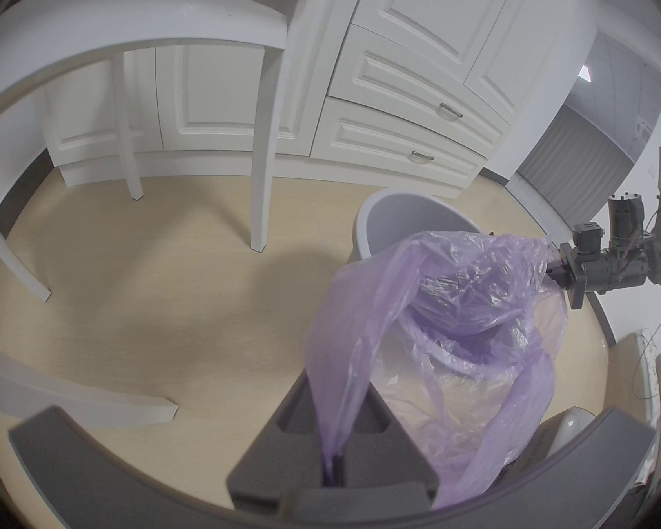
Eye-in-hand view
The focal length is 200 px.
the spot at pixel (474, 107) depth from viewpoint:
18.8 inches
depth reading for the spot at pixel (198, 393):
9.3 inches
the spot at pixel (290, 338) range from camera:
12.9 inches
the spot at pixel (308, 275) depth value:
16.2 inches
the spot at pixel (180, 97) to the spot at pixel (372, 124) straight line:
19.6 inches
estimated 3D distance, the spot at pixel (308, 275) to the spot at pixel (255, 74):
18.1 inches
